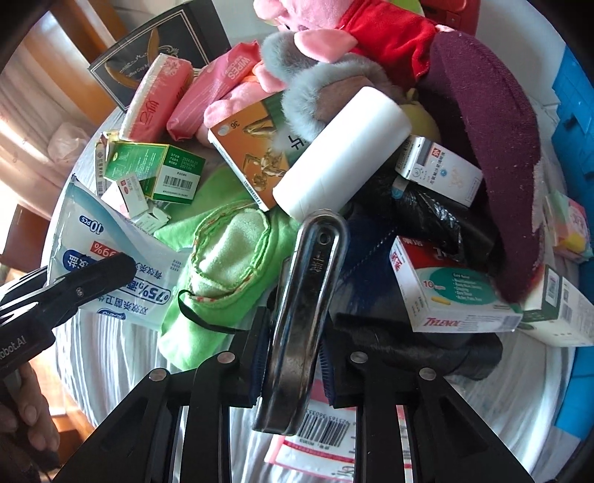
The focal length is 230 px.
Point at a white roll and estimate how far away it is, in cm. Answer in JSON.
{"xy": [342, 152], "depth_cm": 12.7}
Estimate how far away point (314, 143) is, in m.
0.137
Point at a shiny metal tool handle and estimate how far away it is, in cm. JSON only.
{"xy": [308, 282], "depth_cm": 9.1}
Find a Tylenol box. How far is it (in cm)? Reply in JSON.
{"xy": [449, 293], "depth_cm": 10.9}
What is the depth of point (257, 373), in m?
0.074
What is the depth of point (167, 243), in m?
0.212
